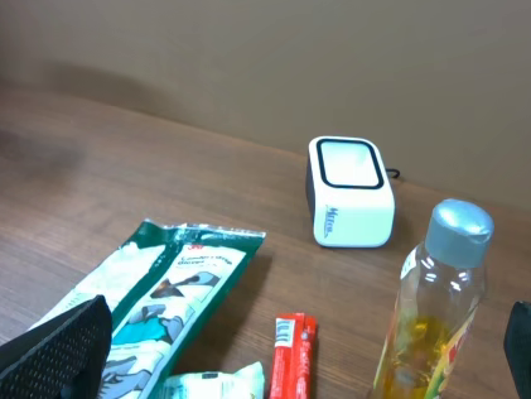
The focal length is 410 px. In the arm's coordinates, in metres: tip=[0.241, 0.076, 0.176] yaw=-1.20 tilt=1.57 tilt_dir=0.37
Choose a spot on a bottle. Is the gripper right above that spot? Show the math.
Bottle: pixel (443, 284)
Spot straight below the gripper: below the picture
Offset right in the picture ≈ 0.076 m
Offset up in the picture ≈ 0.094 m
Picture right, in the arm's axes = (cos(yaw), sin(yaw)) = (cos(-1.20), sin(-1.20)) = (0.362, -0.932)
Picture up, in the arm's axes = (-sin(yaw), cos(yaw)) = (0.932, 0.362)
Move = offset right × picture right + offset up × picture up = 0.076 × (0.362, -0.932) + 0.094 × (0.932, 0.362) = (0.115, -0.037) m
Target = tip + move = (0.241, 0.076) + (0.115, -0.037) = (0.356, 0.039) m
Length of the move = √(0.115² + (-0.037)²) = 0.121 m
Lined up (within 0.02 m)? 0.121 ≥ 0.02, so no
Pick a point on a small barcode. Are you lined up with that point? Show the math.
Small barcode: pixel (285, 325)
Spot straight below the gripper: below the picture
Offset right in the picture ≈ 0.002 m
Offset up in the picture ≈ 0.175 m
Picture right, in the arm's axes = (cos(yaw), sin(yaw)) = (cos(-1.20), sin(-1.20)) = (0.362, -0.932)
Picture up, in the arm's axes = (-sin(yaw), cos(yaw)) = (0.932, 0.362)
Move = offset right × picture right + offset up × picture up = 0.002 × (0.362, -0.932) + 0.175 × (0.932, 0.362) = (0.164, 0.061) m
Target = tip + move = (0.241, 0.076) + (0.164, 0.061) = (0.405, 0.137) m
Length of the move = √(0.164² + 0.061²) = 0.175 m
Lined up (within 0.02 m)? 0.175 ≥ 0.02, so no
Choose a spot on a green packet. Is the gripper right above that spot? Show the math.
Green packet: pixel (165, 279)
Spot straight below the gripper: below the picture
Offset right in the picture ≈ -0.101 m
Offset up in the picture ≈ 0.200 m
Picture right, in the arm's axes = (cos(yaw), sin(yaw)) = (cos(-1.20), sin(-1.20)) = (0.362, -0.932)
Picture up, in the arm's axes = (-sin(yaw), cos(yaw)) = (0.932, 0.362)
Move = offset right × picture right + offset up × picture up = -0.101 × (0.362, -0.932) + 0.200 × (0.932, 0.362) = (0.150, 0.167) m
Target = tip + move = (0.241, 0.076) + (0.150, 0.167) = (0.391, 0.243) m
Length of the move = √(0.150² + 0.167²) = 0.224 m
Lined up (within 0.02 m)? 0.224 ≥ 0.02, so no
